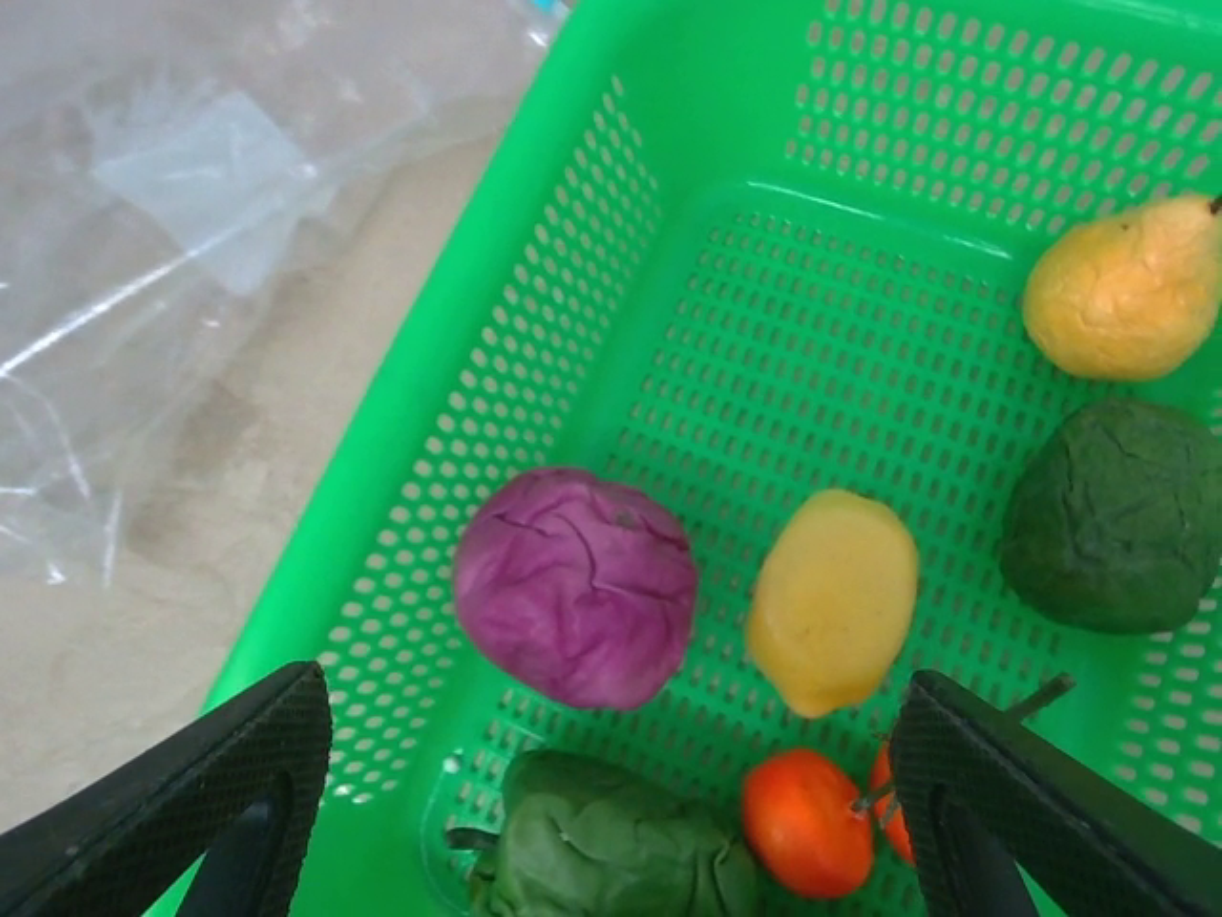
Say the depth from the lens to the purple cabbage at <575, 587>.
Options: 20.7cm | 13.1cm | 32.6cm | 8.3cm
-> 20.7cm
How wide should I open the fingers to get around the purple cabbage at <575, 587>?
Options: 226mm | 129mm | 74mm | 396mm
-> 74mm
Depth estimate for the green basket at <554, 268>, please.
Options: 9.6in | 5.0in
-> 9.6in
